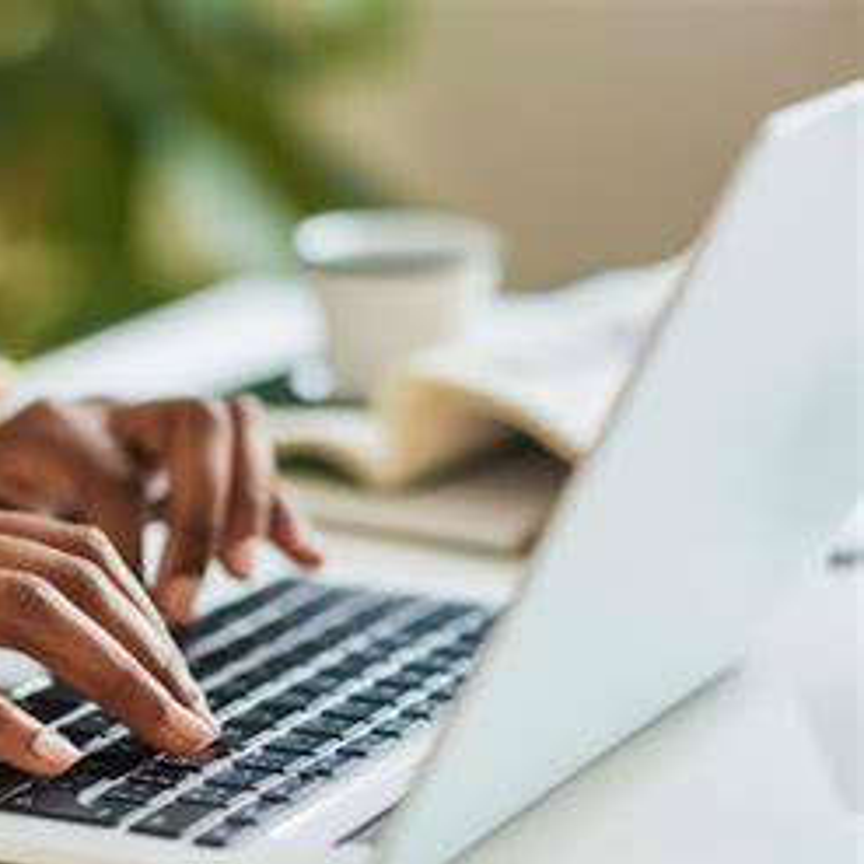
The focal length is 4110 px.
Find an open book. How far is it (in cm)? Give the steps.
Position in the image: (491, 386)
Edges: (281, 456), (673, 285)
Size in the image = √((673 − 281)² + (456 − 285)²) = 428 px
Actual size ≈ 16.9 cm
Depth = focal length × actual size ÷ size in the image = 4110 × 16.9 ÷ 428 = 162.3 cm
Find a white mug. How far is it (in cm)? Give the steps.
Position in the image: (393, 285)
Edges: (323, 320), (498, 236)
Size in the image = √((498 − 323)² + (320 − 236)²) = 194 px
Actual size ≈ 8.4 cm
Depth = focal length × actual size ÷ size in the image = 4110 × 8.4 ÷ 194 = 178.0 cm
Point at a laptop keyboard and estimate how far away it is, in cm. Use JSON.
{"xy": [260, 701], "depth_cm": 131.7}
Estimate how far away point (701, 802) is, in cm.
122.9
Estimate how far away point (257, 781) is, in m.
1.23
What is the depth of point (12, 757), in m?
1.23
